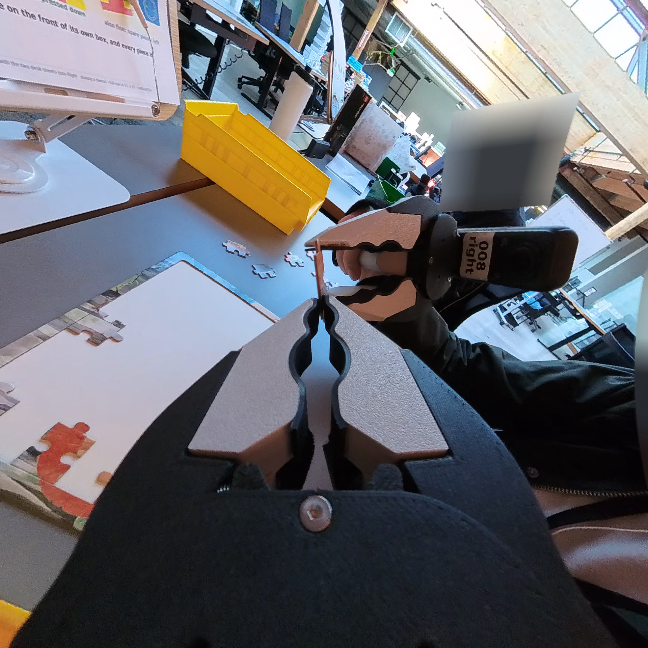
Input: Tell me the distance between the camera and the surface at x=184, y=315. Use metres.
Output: 0.339 m.
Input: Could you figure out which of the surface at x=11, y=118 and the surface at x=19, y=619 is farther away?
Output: The surface at x=11, y=118.
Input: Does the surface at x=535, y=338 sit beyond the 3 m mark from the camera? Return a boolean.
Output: True
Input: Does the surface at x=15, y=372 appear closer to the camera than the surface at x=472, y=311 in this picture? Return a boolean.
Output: True
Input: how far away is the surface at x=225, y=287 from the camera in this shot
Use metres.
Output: 0.405 m.
